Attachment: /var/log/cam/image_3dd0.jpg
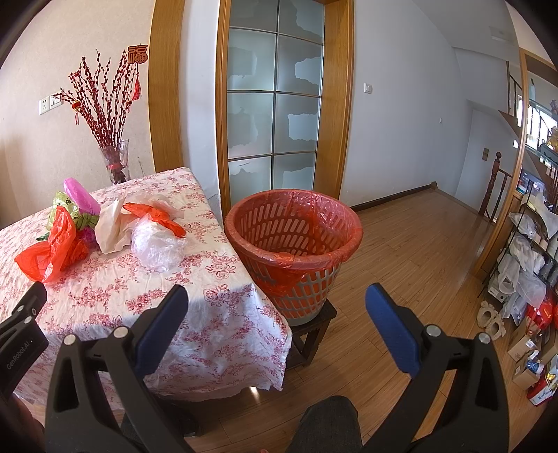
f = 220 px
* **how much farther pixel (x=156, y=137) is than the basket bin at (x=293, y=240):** 282 mm
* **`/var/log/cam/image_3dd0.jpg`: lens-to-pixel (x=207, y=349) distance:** 300 mm
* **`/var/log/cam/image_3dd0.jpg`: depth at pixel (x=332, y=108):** 1516 mm
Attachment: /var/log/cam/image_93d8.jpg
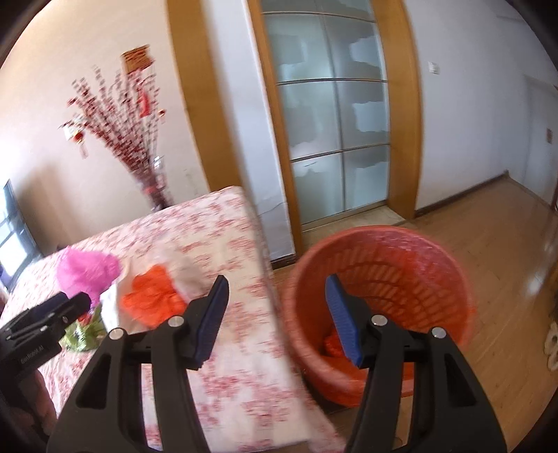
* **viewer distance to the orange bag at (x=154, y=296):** 221 mm
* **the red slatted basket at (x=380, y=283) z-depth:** 401 mm
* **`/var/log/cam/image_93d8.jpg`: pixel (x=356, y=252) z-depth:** 375 mm
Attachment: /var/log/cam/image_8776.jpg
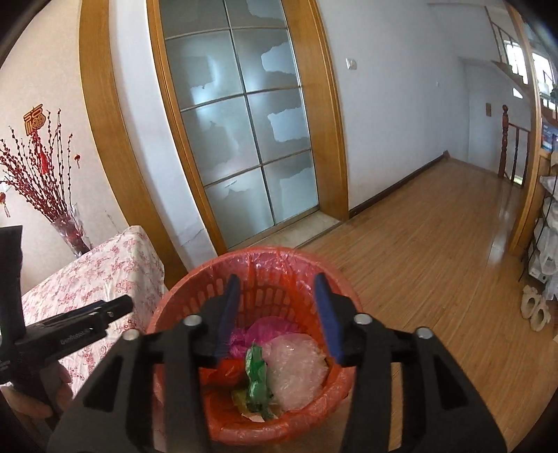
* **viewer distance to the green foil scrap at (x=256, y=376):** 257 mm
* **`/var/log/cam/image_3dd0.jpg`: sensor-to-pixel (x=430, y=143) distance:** 2356 mm
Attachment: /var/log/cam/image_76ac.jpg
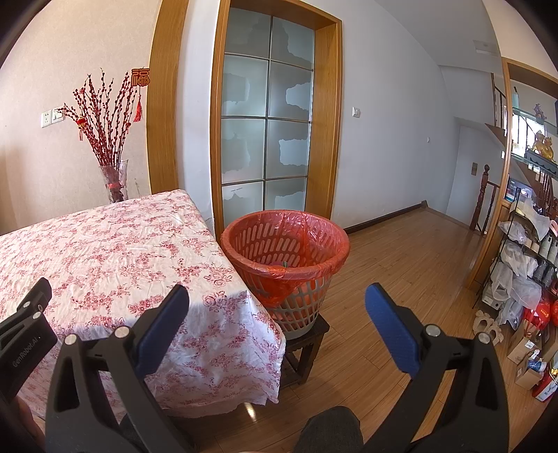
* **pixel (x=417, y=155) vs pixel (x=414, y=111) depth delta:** 378 mm
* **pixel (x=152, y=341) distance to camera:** 67 mm
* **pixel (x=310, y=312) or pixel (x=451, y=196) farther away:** pixel (x=451, y=196)
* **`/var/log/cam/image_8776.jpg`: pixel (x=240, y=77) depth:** 1112 mm
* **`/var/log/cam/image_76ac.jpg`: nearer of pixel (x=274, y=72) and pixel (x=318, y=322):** pixel (x=318, y=322)
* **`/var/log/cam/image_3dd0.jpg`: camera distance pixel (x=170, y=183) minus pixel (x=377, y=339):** -345 mm
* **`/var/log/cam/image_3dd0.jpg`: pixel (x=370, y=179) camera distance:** 2000 mm
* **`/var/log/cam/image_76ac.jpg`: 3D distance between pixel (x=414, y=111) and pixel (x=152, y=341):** 3184 mm
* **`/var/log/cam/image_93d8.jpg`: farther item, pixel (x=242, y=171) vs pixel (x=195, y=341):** pixel (x=242, y=171)
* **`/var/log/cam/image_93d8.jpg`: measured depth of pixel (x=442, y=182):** 1425 mm
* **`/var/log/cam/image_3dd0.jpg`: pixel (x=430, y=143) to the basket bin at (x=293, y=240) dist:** 3046 mm
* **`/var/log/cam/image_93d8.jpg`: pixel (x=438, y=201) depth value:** 1523 mm
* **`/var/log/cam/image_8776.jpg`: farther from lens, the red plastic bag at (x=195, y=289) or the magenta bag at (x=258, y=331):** the magenta bag
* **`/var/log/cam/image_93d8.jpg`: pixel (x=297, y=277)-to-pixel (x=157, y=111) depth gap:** 433 mm
